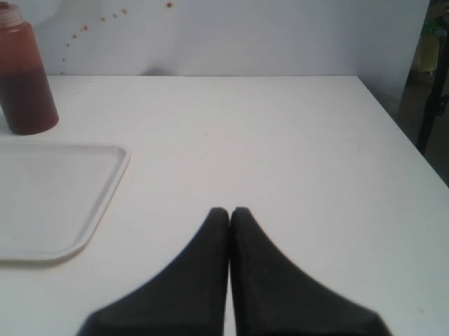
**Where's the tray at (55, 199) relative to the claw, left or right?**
Left!

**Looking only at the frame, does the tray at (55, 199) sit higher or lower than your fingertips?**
Higher.

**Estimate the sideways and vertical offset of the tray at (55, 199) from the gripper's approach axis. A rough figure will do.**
0.19 m to the left / 0.11 m down.

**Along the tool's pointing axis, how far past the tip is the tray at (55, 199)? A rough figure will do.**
Approx. 0.25 m.

